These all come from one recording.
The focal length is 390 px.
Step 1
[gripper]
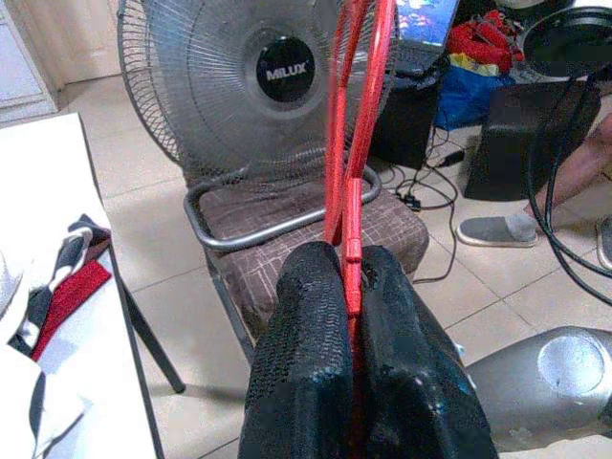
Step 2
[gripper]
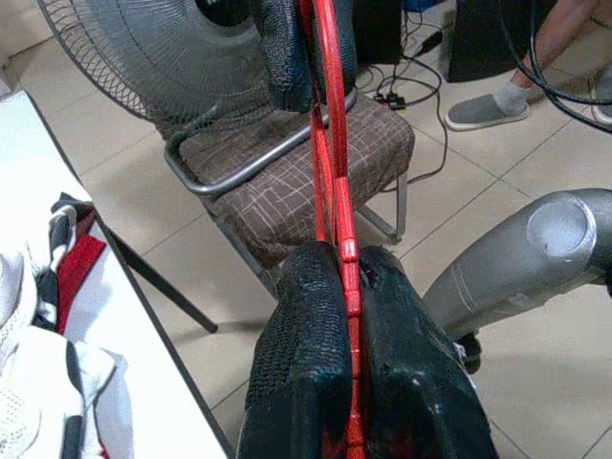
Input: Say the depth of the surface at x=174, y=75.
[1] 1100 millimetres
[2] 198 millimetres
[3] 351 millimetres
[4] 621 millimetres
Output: [4]
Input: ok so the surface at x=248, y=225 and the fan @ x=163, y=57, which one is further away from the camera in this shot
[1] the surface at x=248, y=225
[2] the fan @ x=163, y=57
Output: [1]
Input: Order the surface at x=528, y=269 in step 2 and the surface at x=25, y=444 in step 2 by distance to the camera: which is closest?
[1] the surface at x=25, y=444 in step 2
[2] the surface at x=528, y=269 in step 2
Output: [1]
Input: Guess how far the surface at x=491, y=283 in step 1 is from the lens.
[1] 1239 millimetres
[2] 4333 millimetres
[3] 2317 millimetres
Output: [1]
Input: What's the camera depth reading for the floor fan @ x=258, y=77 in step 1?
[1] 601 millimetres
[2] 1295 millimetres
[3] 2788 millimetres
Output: [1]
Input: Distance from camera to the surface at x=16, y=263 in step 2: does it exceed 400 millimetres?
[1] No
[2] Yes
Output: [1]
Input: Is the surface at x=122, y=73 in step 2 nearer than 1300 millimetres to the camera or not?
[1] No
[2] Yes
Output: [2]
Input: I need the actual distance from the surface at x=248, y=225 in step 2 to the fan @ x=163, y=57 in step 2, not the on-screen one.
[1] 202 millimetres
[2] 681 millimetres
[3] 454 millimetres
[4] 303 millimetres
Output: [4]
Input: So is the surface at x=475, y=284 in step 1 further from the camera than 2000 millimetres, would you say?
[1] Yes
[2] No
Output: [2]
